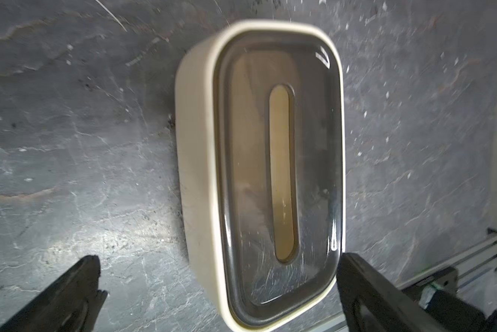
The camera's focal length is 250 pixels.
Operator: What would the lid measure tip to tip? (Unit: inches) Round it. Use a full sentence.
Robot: The longest measurement of the lid is around 7 inches.
